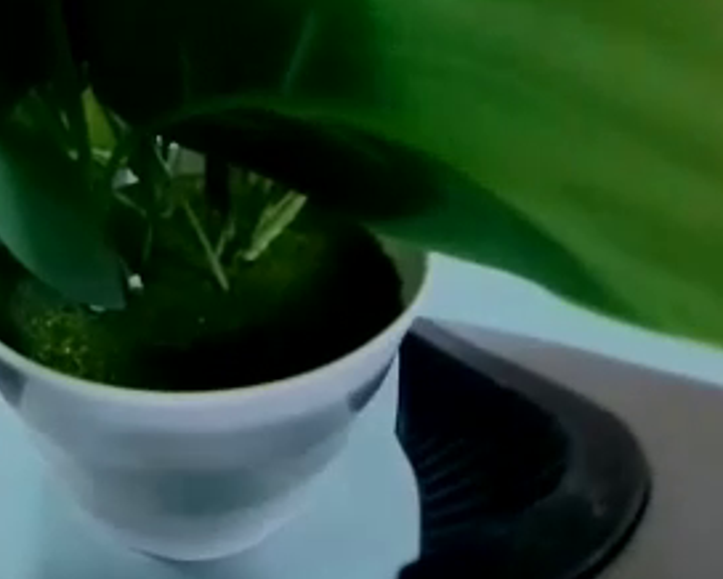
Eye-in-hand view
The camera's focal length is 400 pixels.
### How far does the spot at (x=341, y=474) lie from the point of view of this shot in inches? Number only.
5.9

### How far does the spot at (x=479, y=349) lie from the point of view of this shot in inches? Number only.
4.3

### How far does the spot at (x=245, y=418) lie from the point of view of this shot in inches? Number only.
2.9

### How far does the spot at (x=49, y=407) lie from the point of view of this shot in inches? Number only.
2.6

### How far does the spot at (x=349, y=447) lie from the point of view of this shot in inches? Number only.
6.3

